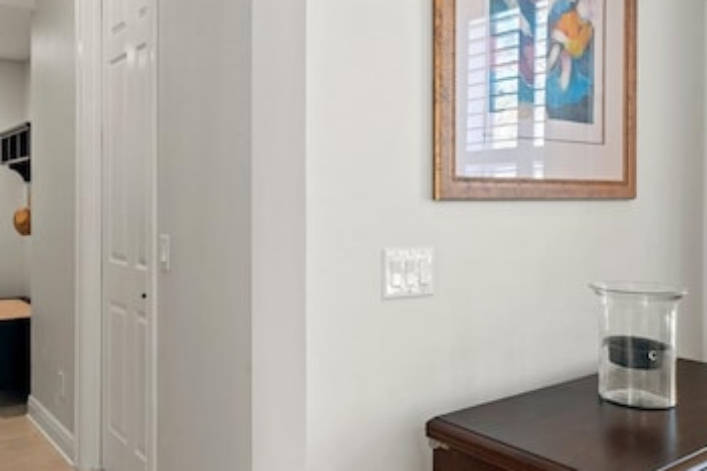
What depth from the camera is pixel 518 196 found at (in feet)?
5.90

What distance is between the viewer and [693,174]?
248 cm

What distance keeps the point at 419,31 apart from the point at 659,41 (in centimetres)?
116

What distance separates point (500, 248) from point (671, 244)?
93 cm

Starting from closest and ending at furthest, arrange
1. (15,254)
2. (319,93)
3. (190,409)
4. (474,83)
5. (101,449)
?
(319,93), (474,83), (190,409), (101,449), (15,254)

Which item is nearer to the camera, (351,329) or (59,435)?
(351,329)

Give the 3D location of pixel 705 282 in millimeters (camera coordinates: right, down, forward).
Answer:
(1283, 169, 2522)

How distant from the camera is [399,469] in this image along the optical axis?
159 cm

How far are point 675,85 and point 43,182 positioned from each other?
10.4ft

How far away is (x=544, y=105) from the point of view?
1.86 m

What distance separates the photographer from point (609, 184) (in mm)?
2085

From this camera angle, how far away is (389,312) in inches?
61.1

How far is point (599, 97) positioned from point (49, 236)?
290 centimetres

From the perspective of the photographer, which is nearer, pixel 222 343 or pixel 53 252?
pixel 222 343

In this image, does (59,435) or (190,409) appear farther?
(59,435)

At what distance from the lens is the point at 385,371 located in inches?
61.1

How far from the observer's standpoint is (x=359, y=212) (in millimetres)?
1488

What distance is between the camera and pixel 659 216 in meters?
2.32

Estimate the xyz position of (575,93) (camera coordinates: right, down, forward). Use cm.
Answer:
(64, -42, 195)

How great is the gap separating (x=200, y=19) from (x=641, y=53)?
4.77 ft

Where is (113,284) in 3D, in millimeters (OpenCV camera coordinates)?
(-1105, 226, 2954)

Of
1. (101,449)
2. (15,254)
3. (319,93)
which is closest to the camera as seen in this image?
(319,93)

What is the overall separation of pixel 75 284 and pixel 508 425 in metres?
2.34
